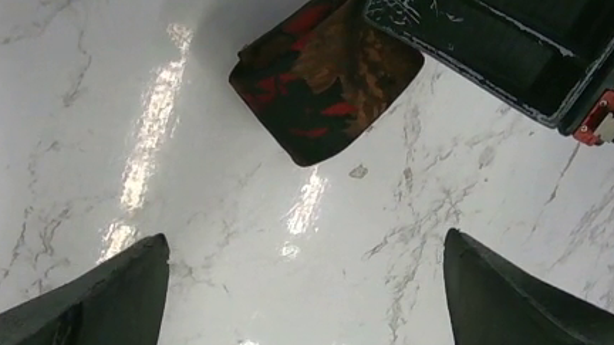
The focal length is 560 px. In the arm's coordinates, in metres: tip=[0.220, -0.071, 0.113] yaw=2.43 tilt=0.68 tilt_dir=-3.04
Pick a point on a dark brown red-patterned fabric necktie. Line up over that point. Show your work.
Dark brown red-patterned fabric necktie: pixel (323, 74)
Where the gripper would land: (184, 132)
Error right in the image ≈ 0.038 m
Error up in the image ≈ 0.030 m
Image right, in the arm's axes = (cos(yaw), sin(yaw)) = (cos(2.43), sin(2.43)) = (-0.757, 0.653)
Image up, in the arm's axes = (-sin(yaw), cos(yaw)) = (-0.653, -0.757)
Move = error right · image right + error up · image up = 0.038 · (-0.757, 0.653) + 0.030 · (-0.653, -0.757) = (-0.048, 0.002) m
Target = tip + move = (0.220, -0.071) + (-0.048, 0.002) = (0.172, -0.069) m
Length of the move = √((-0.048)² + 0.002²) = 0.048 m
Lined up before moving (within 0.02 m)? 0.048 ≥ 0.02, so no
